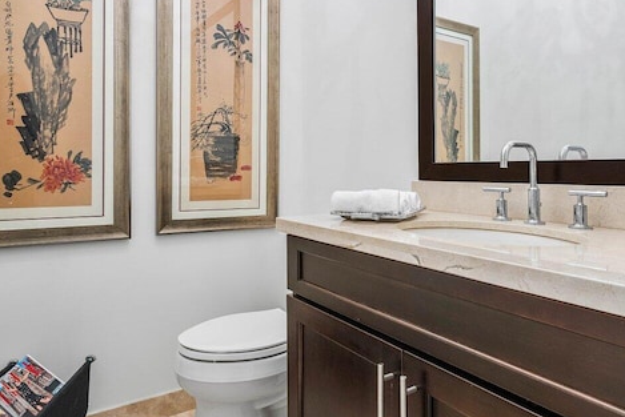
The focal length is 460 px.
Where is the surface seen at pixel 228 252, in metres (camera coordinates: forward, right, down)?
(2.02, -0.37, 0.19)

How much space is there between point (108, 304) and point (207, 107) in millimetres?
871

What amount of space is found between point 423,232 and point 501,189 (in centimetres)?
25

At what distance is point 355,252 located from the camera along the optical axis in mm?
1029

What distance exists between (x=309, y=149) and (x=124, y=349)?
1153 millimetres

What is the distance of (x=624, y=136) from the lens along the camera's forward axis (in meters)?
1.09

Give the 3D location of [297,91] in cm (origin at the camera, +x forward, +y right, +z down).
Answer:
(218, -7, -57)

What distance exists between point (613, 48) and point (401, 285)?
0.79 metres

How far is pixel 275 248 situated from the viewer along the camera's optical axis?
2156 mm

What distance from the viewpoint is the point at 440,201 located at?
1.52 m

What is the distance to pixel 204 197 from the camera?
1933mm

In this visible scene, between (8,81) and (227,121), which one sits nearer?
(8,81)

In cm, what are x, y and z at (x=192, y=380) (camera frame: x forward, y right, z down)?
(145, -37, 53)

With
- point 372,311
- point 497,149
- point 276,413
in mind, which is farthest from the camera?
point 276,413

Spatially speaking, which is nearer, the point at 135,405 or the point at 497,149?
the point at 497,149

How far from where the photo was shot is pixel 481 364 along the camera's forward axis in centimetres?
75

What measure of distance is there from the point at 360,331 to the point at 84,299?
1182 millimetres

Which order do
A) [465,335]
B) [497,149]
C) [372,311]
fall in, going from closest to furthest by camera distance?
[465,335], [372,311], [497,149]

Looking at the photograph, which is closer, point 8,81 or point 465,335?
point 465,335

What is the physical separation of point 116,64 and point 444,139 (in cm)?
124

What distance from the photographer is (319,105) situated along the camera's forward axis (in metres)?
2.11

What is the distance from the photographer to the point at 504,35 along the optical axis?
1.34 meters

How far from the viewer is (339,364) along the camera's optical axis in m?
1.07
